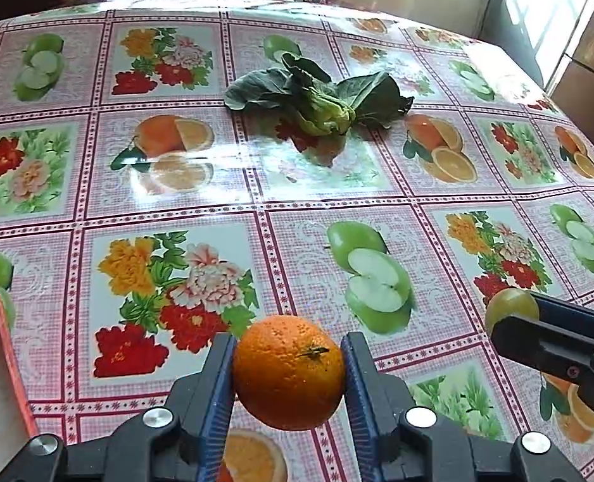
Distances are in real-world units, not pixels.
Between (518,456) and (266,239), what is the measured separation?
0.203 meters

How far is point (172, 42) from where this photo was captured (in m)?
0.337

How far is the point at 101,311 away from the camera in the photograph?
19.6 centimetres

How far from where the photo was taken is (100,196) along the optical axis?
0.809 ft

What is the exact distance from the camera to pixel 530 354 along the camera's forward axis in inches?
5.02

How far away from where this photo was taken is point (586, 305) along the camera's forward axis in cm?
26.7

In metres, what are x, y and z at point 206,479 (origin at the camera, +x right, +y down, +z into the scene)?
(-0.018, 0.049, 0.067)

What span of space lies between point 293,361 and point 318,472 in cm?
10.2

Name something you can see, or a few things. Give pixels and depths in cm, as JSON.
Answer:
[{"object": "green fruit", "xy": [508, 305], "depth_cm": 14.5}, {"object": "desk", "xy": [434, 234], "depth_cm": 28.3}, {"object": "leafy green vegetable", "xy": [317, 98], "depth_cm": 31.3}]

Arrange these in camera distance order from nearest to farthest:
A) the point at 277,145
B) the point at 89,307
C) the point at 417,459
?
the point at 417,459
the point at 89,307
the point at 277,145

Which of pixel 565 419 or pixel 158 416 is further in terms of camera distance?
pixel 565 419

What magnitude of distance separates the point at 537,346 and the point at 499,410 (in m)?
0.101

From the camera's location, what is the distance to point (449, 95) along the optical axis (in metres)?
0.405

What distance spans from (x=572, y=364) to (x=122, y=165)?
297mm

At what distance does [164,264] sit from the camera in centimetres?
22.3

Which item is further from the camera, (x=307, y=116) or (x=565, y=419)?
(x=307, y=116)

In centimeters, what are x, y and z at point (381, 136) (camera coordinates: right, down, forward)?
(7.8, -9.7, 34.7)

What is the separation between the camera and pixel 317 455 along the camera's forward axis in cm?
16.9
